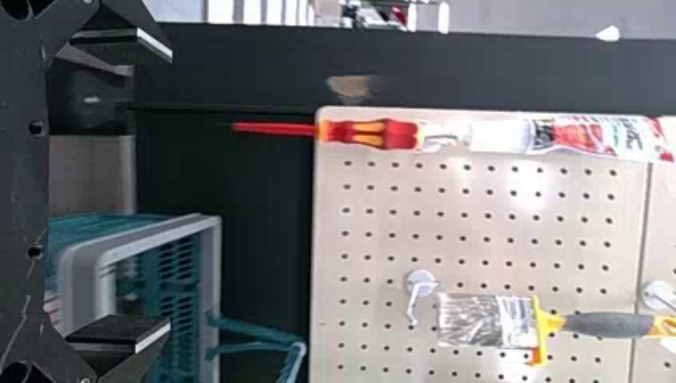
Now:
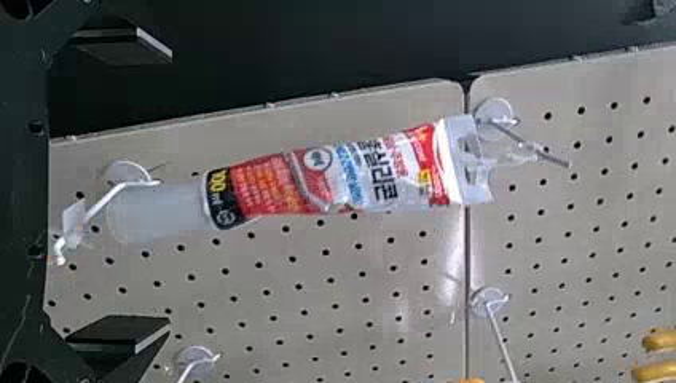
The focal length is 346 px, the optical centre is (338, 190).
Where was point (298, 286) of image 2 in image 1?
[510, 241]
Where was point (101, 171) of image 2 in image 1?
hidden
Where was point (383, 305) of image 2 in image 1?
[570, 274]
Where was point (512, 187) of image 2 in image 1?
out of view
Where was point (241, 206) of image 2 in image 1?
[553, 133]
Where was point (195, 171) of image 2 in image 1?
hidden
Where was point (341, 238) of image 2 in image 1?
[550, 209]
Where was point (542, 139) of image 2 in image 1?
out of view
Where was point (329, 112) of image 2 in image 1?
hidden
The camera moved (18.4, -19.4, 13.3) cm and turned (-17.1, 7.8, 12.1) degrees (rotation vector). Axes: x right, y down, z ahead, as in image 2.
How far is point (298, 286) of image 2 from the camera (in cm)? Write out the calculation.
Same point in image 1: (510, 241)
Lens distortion: small
Without the rotation = (510, 241) rotated by (17.1, -7.8, -12.1) degrees = (453, 107)
Disparity in y = 107 - 286 = -179 px
Pixels from centre = 107 - 190 = -83 px
Depth = (focal length × move down - pixels from centre × move ahead) / disparity = (346 × (-19.4) - (-83) × 13.3) / (-179) = (-6712.4 - (-1103.9)) / (-179) = -5608.5 / (-179) = 31.3 cm
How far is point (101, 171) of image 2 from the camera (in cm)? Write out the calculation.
Same point in image 1: hidden, so can't triangulate
Depth ≈ 25.5 cm
